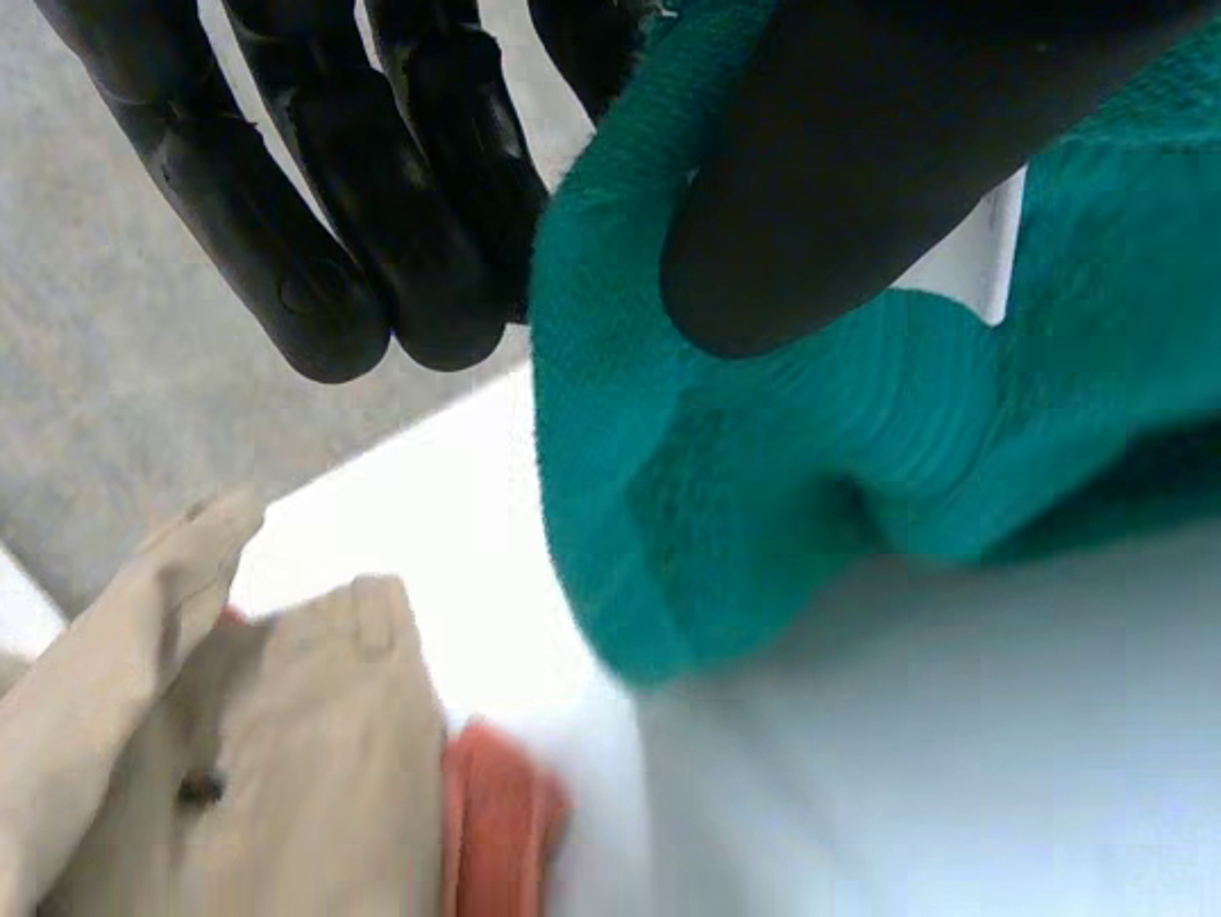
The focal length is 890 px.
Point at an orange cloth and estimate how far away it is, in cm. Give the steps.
Position in the image: (507, 809)
Endpoints: (445, 819), (566, 819)
Span in the image = 566 - 445 = 121 px
True span ≈ 4.0 cm
Depth = focal length · true span / span in the image = 890 · 4.0 / 121 = 29.4 cm
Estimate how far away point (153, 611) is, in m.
0.306
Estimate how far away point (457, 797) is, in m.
0.300
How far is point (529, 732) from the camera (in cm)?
34.8
